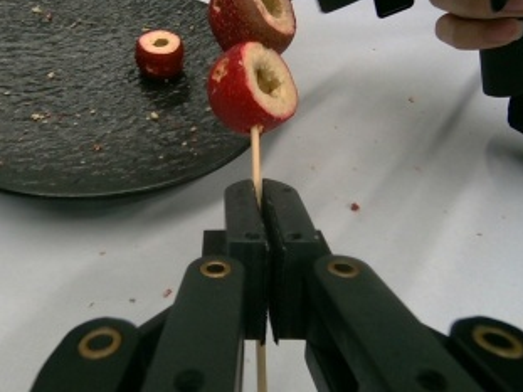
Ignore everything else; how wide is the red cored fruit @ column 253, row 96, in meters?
0.024 m
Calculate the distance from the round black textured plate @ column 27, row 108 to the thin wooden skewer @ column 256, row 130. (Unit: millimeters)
153 mm
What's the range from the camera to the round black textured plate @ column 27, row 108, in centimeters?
19.7 cm
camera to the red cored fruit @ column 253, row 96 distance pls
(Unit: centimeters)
9.2 cm
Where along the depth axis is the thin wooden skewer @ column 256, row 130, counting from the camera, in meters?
0.100 m
